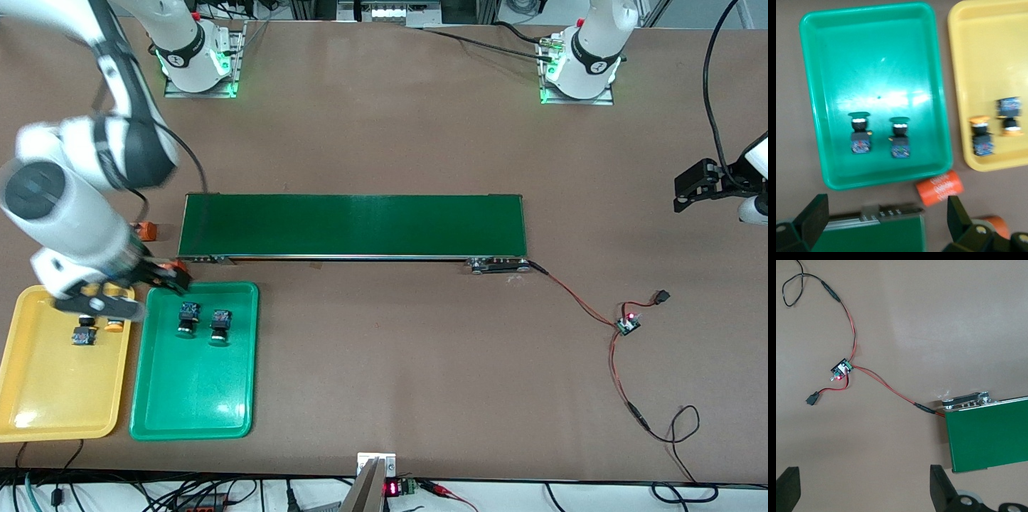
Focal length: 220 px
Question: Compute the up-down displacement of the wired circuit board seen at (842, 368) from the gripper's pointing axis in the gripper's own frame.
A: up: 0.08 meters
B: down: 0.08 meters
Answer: A

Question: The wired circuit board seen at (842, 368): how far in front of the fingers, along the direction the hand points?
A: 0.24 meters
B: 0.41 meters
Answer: B

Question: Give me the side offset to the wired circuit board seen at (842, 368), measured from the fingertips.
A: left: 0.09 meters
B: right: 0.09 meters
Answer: A

